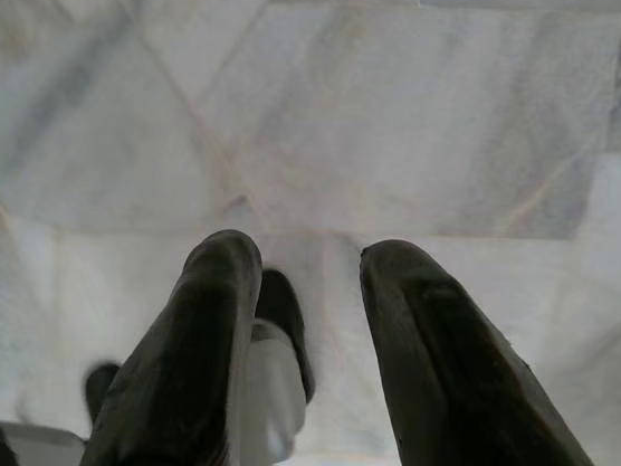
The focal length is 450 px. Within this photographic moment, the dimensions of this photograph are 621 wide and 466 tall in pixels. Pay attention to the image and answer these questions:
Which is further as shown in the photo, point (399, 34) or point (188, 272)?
point (399, 34)

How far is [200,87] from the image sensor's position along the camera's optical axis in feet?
2.09

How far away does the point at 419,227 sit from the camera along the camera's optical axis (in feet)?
2.11

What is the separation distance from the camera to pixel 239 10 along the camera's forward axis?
638 mm

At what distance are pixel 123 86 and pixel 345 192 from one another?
1.161ft

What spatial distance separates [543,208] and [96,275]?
25.38 inches

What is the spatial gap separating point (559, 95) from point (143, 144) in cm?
59.7

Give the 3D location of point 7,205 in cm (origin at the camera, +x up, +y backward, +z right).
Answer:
(4.0, -63.5, -44.0)

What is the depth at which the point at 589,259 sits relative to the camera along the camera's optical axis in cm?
64.9

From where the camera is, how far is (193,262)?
0.09 m

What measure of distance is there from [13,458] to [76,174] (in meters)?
0.45

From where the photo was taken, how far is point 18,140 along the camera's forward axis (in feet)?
2.08

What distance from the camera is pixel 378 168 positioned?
0.64m

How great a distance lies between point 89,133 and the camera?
636 millimetres

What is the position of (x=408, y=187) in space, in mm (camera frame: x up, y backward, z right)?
(64, -644, 137)

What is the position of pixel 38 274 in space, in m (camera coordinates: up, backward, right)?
(-0.060, -0.636, -0.394)

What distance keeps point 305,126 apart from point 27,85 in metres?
0.41

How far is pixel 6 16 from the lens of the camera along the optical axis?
0.64 metres

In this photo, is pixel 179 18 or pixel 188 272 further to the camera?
pixel 179 18

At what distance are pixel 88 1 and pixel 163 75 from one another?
0.508 feet

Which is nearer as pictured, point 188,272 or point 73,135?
point 188,272
